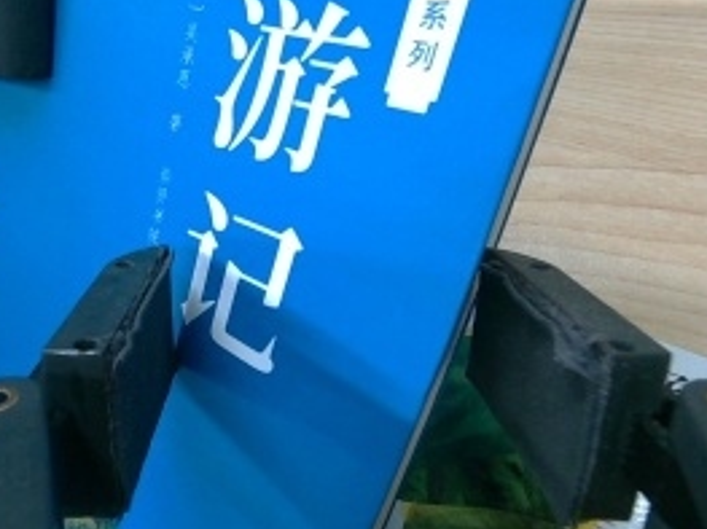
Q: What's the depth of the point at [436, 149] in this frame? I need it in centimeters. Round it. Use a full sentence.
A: The z-distance from the camera to the point at [436, 149] is 7 cm.
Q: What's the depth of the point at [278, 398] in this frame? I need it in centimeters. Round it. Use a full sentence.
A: The z-distance from the camera to the point at [278, 398] is 9 cm.
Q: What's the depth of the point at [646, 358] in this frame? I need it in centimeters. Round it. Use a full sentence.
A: The z-distance from the camera to the point at [646, 358] is 7 cm.
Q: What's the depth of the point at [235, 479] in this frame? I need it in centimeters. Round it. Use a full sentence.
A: The z-distance from the camera to the point at [235, 479] is 9 cm.
